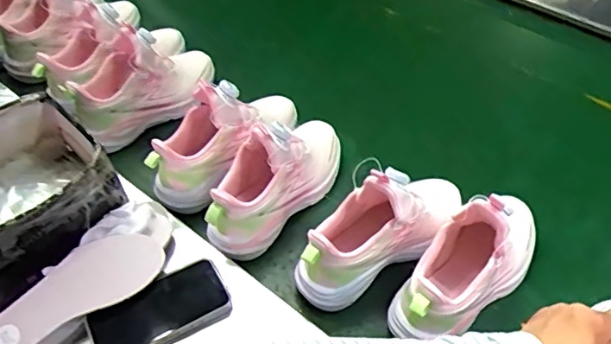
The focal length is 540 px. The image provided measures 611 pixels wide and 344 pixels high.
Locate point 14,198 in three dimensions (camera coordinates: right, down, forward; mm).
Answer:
(-349, 32, 651)

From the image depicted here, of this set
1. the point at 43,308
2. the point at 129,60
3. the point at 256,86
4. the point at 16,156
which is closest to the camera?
the point at 43,308

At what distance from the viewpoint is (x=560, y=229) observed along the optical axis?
734mm

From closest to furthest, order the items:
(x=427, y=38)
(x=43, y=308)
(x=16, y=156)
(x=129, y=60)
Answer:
(x=43, y=308) < (x=16, y=156) < (x=129, y=60) < (x=427, y=38)

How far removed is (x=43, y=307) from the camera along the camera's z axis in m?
0.568

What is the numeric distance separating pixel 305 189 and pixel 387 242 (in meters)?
0.152

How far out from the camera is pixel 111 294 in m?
0.582

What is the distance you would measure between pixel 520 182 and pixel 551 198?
0.047 m

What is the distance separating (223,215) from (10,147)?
282 millimetres

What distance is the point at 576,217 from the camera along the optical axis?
2.442 ft

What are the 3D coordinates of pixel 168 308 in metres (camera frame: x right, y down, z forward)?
(-0.152, 0.152, 0.605)

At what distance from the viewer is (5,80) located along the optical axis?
0.918 metres

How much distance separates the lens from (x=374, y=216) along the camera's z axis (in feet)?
2.334

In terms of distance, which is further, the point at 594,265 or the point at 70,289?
the point at 594,265

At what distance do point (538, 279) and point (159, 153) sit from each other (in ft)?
1.656

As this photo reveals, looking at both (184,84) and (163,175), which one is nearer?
(163,175)

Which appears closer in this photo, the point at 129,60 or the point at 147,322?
the point at 147,322

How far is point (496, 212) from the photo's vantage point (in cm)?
56.4

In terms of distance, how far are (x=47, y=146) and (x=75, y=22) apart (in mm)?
240

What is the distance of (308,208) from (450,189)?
0.194 metres

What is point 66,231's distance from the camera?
626 mm

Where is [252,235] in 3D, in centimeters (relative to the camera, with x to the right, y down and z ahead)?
(-6.5, 7.8, 66.5)

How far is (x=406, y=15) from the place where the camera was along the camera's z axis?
104.1 centimetres
